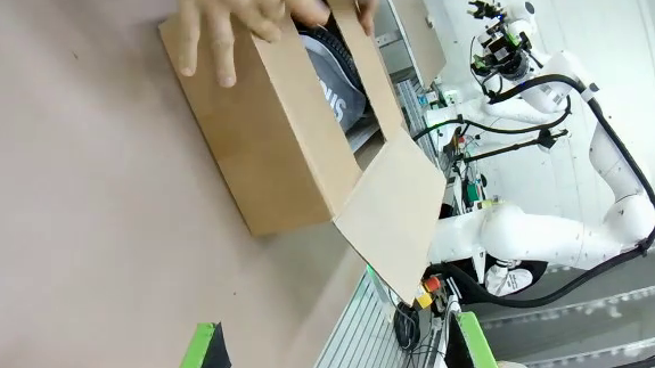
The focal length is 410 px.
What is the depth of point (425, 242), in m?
0.511
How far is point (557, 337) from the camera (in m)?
2.739
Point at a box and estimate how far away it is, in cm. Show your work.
Position in the image: (279, 148)
Edge pixels: (261, 40), (388, 284)
Size in pixels = sqrt((388 - 261)^2 + (284 - 40)^2) = 275 px
True size: about 26.9 cm
Depth = focal length * true size / size in pixels = 410 * 26.9 / 275 = 40.1 cm
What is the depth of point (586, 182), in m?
2.913
